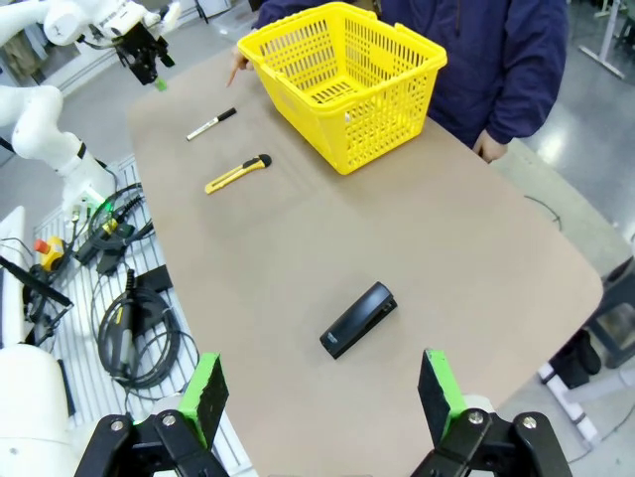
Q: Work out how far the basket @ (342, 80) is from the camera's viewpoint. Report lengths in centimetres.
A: 79.1 centimetres
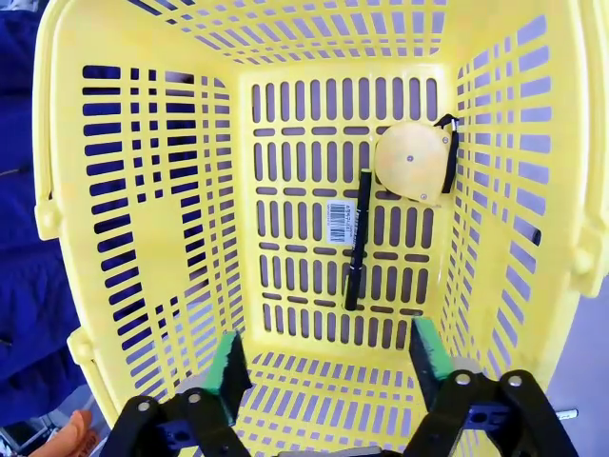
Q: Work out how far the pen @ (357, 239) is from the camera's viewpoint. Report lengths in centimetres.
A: 29.1 centimetres
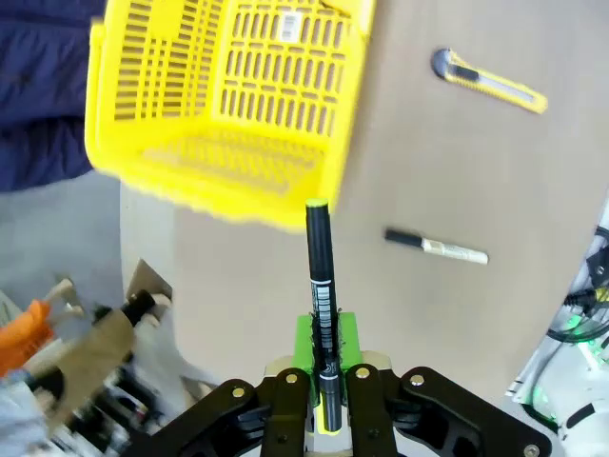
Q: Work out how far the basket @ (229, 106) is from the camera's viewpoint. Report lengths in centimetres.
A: 43.5 centimetres
